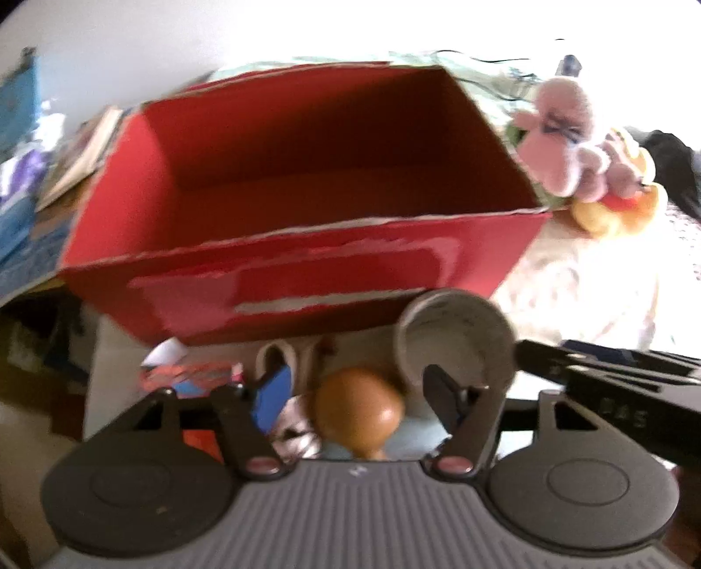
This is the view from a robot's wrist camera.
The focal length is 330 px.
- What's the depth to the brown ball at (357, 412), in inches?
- I'd estimate 7 inches.
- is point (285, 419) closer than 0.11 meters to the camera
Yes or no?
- No.
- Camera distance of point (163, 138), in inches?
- That's 10 inches.
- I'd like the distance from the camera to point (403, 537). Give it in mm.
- Point (403, 537) sits about 41 millimeters away.
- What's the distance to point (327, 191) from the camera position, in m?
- Close to 0.32 meters.
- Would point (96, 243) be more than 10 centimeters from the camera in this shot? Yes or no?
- Yes.
